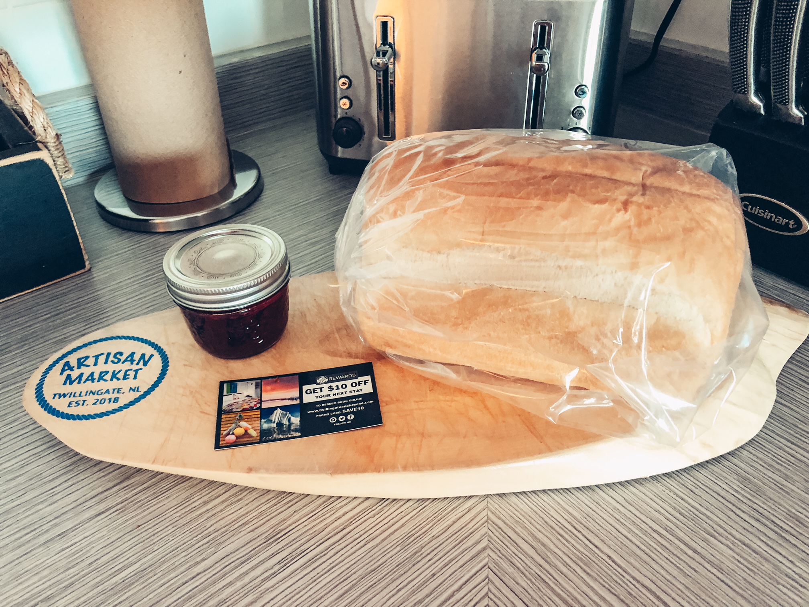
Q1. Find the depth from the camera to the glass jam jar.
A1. ~16.3 in

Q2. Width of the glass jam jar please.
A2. ~2.7 in

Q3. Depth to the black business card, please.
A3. ~16.7 in

